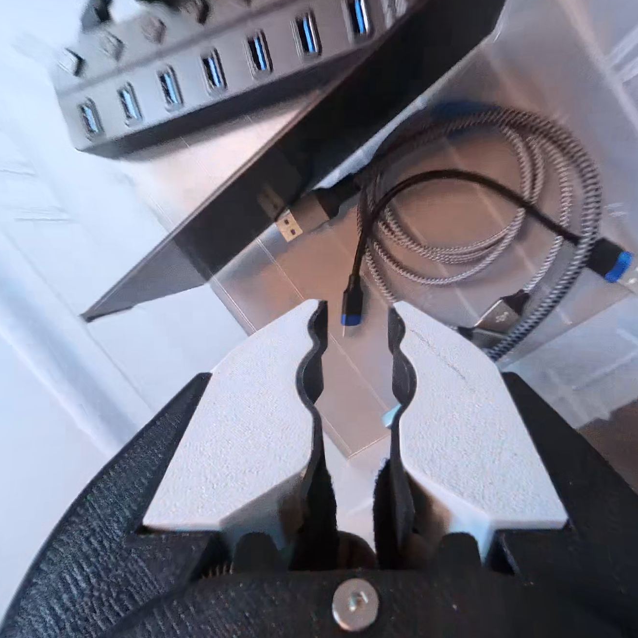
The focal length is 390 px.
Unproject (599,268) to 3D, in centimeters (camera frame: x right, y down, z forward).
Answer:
(12.4, -2.2, 16.0)

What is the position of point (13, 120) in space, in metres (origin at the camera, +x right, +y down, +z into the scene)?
(-0.136, -0.089, 0.198)

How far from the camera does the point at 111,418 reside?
26.4cm

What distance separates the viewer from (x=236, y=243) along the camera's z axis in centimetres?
19.8

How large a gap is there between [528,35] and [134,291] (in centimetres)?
18.0

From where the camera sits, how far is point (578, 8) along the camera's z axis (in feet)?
0.38

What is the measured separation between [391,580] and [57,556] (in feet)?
0.16

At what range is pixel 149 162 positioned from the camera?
0.22m

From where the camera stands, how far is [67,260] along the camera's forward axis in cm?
17.2

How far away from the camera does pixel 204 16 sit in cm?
17.7

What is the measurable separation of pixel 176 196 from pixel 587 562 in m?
0.23

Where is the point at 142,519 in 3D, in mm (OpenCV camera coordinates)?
(-28, 33, 65)

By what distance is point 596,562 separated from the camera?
0.168 ft

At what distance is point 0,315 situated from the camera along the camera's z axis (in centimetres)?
14.2

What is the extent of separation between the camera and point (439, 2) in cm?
11.1
